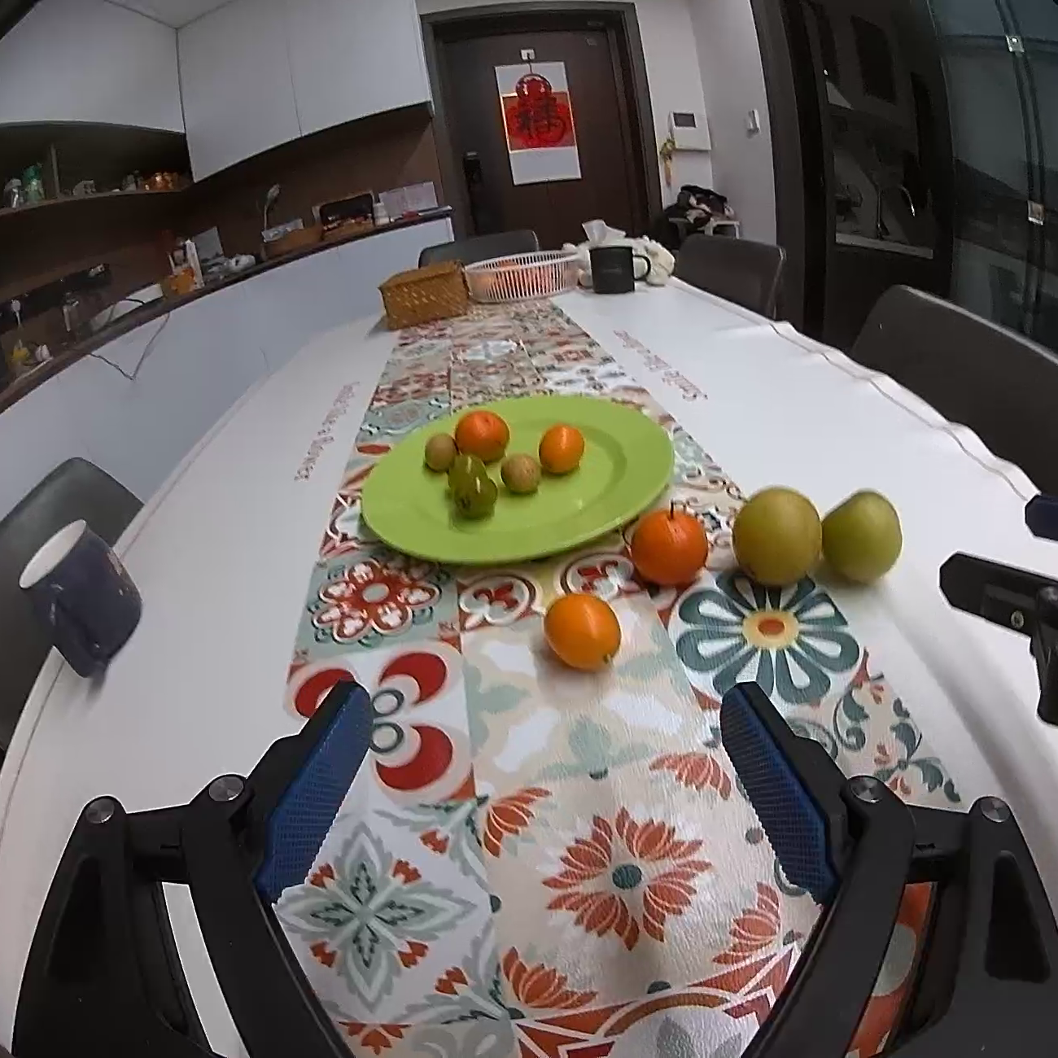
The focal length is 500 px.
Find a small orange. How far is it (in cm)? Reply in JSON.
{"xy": [583, 629], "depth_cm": 21.1}
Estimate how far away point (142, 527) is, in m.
0.42
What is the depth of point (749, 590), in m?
0.25
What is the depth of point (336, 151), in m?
1.51
